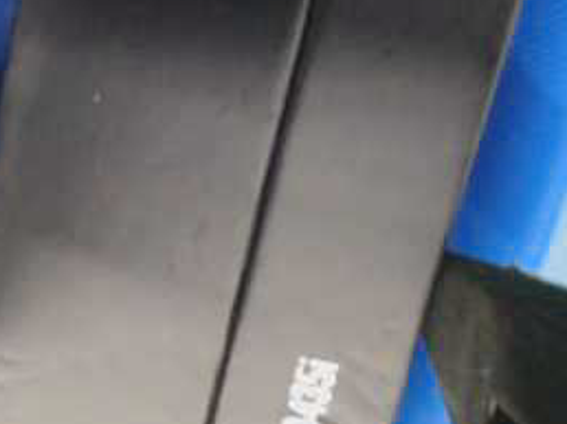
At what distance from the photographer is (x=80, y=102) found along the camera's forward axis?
143mm

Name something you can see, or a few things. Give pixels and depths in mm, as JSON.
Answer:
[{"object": "box", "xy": [234, 168], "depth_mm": 145}]

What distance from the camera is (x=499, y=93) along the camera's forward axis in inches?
9.35

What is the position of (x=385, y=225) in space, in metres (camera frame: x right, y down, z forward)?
(0.011, 0.001, 0.148)

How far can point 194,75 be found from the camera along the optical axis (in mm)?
141

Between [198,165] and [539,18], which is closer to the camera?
[198,165]

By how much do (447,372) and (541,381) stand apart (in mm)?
21

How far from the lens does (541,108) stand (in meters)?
0.24

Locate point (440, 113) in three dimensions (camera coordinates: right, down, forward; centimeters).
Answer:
(1.6, -1.0, 14.3)

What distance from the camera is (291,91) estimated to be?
0.466 feet

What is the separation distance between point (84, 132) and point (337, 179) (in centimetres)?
2.6

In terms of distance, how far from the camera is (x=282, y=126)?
5.66 inches

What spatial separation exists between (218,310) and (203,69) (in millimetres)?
27

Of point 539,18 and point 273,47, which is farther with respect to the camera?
point 539,18

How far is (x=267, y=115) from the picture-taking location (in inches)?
5.62

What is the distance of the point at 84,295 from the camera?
5.97 inches

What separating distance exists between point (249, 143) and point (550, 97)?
10.5 centimetres
